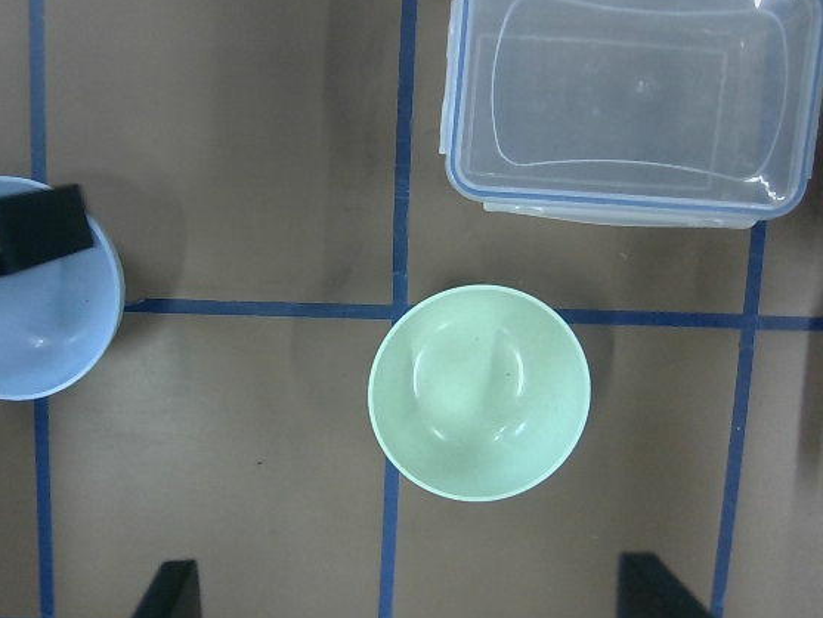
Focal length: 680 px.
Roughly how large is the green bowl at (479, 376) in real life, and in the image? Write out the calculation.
Actual size ~ 13.3 cm
Edges: (368, 393), (590, 393)
Size in pixels = 590 - 368 = 222 px
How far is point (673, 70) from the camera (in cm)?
37.9
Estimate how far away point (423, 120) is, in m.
0.45
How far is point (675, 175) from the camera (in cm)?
38.1
